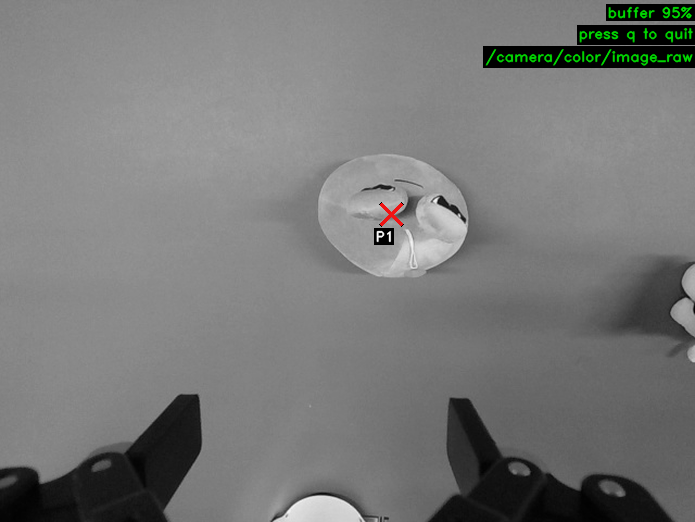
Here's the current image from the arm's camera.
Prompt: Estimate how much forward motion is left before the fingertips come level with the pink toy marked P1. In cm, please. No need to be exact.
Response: 27cm

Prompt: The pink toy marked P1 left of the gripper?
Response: no

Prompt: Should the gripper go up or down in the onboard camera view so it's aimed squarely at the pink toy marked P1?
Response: up

